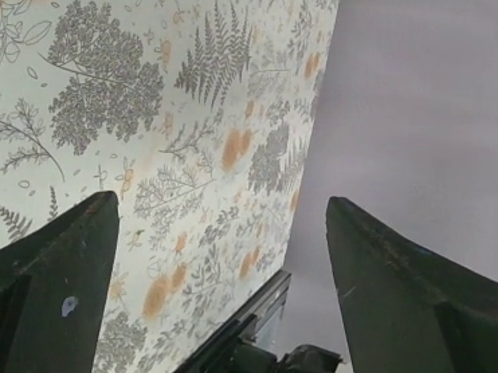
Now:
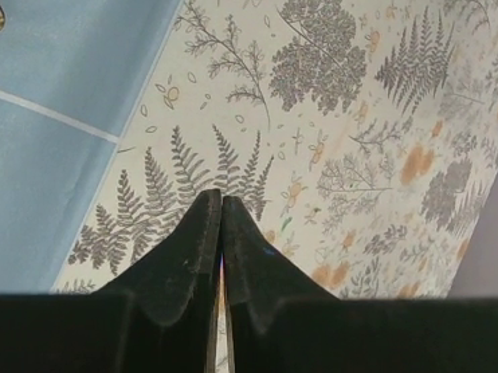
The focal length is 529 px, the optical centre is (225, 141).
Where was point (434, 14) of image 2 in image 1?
[225, 5]
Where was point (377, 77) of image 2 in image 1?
[177, 84]
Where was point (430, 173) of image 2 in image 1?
[250, 150]
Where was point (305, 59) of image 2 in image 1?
[90, 96]
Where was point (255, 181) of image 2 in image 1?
hidden
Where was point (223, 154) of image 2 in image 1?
[13, 227]
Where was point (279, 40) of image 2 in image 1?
[53, 88]
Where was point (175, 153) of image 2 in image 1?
out of view
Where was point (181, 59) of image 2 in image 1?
out of view
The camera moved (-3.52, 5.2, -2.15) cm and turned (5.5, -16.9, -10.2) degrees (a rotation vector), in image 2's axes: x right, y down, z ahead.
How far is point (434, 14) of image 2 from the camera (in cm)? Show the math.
Match in image 1: (225, 5)
Lens distortion: small
Corrected for the turn = (225, 5) rotated by (-5.5, 16.9, 10.2) degrees = (404, 69)
Disparity in y = 69 − 14 = 55 px
Pixels from centre = 69 − 141 = -72 px
Depth = (focal length × move down − pixels from centre × move ahead) ÷ disparity = (529 × 5.2 − (-72) × (-2.15)) ÷ 55 = (2750.8 − 154.8) ÷ 55 = 2596 ÷ 55 = 47.2 cm
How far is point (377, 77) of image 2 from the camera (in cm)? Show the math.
Match in image 1: (177, 84)
Lens distortion: small
Corrected for the turn = (177, 84) rotated by (-5.5, 16.9, 10.2) degrees = (340, 141)
Disparity in y = 141 − 77 = 64 px
Pixels from centre = 141 − 141 = 0 px
Depth = (focal length × move down − pixels from centre × move ahead) ÷ disparity = (529 × 5.2 − 0 × (-2.15)) ÷ 64 = (2750.8 − 0) ÷ 64 = 2750.8 ÷ 64 = 43.0 cm
